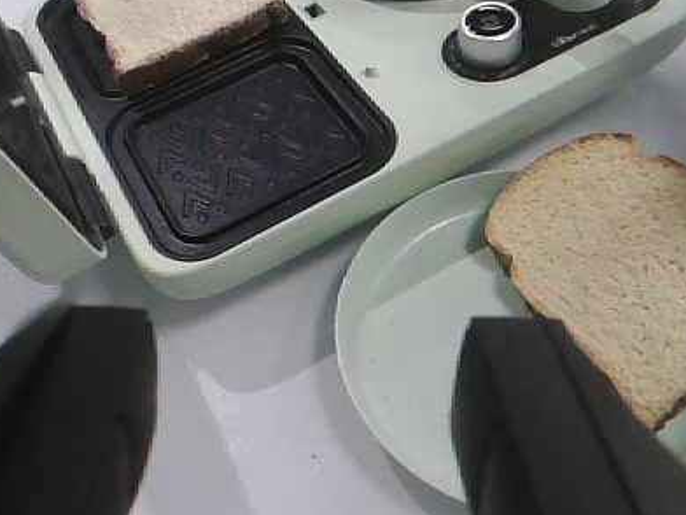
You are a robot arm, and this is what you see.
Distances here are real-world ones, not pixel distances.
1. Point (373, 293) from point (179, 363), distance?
About 4.2 inches
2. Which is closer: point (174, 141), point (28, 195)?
Point (28, 195)
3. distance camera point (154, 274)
About 16.0 inches
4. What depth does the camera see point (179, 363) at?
About 17.5 inches
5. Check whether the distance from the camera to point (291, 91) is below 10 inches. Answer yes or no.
No
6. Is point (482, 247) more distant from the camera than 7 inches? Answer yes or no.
Yes
